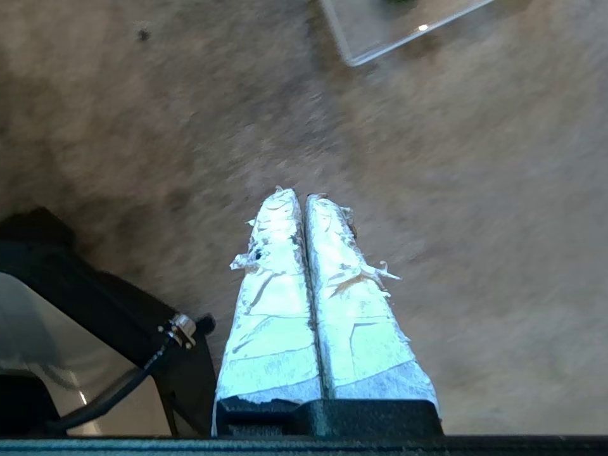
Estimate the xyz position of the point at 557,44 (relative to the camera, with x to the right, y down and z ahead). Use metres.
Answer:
(0.312, -0.227, 0.536)

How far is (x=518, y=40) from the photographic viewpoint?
53.0 cm

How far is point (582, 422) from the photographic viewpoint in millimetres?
713

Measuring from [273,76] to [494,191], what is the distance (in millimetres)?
336

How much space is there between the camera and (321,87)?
52.8 cm

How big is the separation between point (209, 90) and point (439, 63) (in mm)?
293

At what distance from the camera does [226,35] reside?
1.652 feet

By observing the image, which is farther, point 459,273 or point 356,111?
point 459,273

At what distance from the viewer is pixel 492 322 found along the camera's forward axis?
2.113 ft

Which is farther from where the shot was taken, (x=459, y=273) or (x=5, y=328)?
(x=459, y=273)

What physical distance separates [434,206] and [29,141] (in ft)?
1.843

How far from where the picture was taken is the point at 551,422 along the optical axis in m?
0.709

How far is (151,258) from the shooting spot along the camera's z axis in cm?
57.7

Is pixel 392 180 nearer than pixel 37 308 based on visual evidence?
No

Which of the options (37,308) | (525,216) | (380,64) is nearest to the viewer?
(37,308)

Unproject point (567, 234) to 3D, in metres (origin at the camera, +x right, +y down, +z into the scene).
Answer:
(0.369, 0.010, 0.611)

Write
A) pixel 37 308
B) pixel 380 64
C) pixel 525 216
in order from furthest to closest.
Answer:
pixel 525 216, pixel 380 64, pixel 37 308

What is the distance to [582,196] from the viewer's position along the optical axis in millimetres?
596

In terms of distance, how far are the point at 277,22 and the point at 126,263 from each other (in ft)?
1.270

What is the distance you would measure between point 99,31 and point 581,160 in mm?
652

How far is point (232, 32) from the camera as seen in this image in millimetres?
504

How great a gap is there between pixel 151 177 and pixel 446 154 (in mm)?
399

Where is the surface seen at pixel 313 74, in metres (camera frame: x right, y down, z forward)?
(0.010, -0.194, 0.523)
